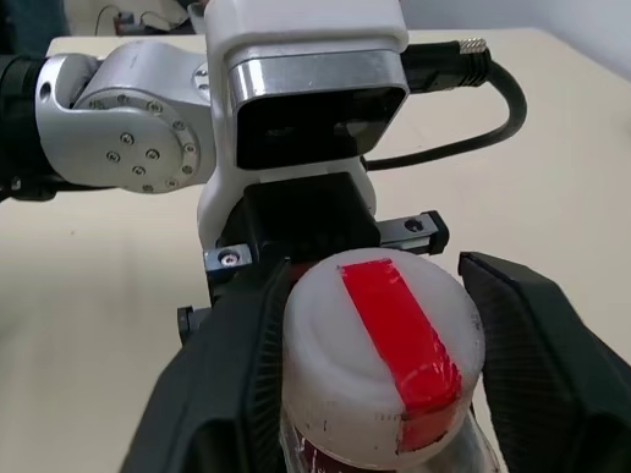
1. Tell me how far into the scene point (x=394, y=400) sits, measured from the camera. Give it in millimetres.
Roughly 77 millimetres.
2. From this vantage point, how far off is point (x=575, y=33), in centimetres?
Its depth is about 76.6 centimetres.
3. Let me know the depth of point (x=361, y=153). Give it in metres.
Depth: 0.158 metres.
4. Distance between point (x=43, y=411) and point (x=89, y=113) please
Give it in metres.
Close to 0.163 metres.
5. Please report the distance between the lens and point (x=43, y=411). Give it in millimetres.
I'd say 259 millimetres.
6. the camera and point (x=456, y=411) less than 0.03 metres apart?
no
